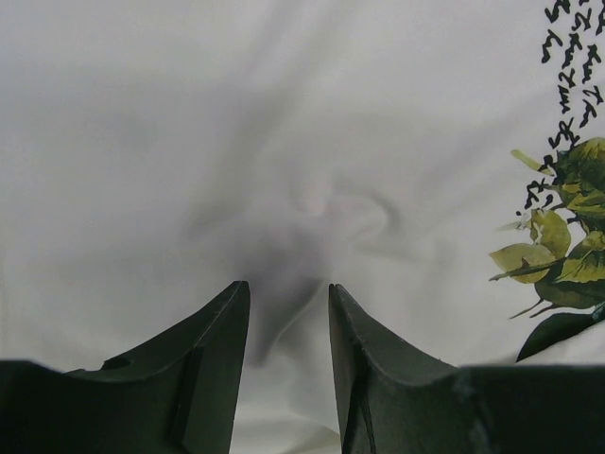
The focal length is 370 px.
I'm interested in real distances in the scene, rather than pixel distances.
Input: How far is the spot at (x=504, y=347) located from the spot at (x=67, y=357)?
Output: 20 centimetres
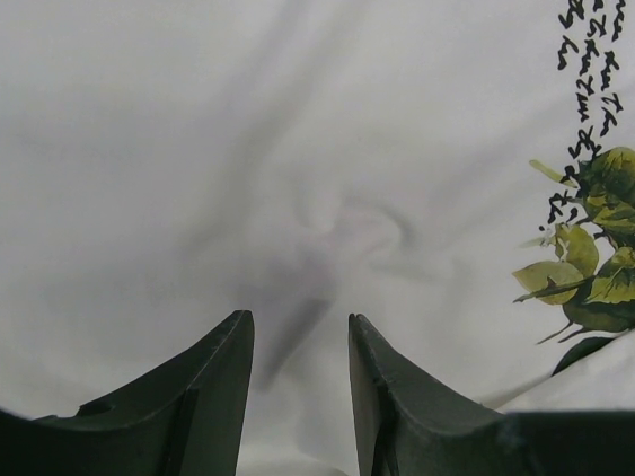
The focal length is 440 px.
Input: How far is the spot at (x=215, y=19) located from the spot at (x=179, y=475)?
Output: 13 centimetres
